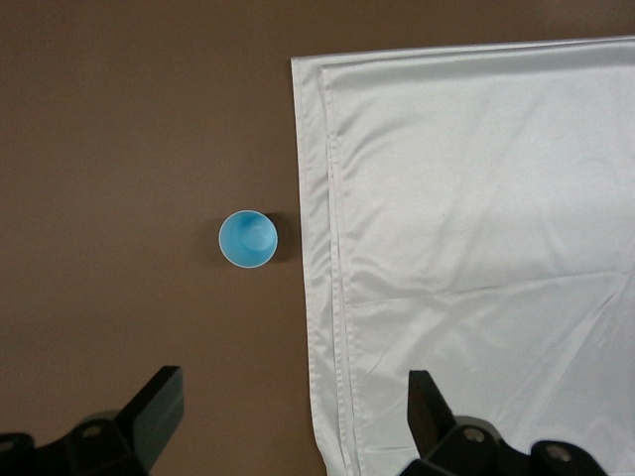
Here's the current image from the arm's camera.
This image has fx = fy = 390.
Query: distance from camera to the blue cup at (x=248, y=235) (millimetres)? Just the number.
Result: 587
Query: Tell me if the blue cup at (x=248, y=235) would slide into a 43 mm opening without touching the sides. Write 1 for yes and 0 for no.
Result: 0
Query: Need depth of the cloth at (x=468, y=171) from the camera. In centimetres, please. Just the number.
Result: 57.6
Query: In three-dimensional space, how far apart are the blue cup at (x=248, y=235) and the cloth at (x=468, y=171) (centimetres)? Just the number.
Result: 34.6
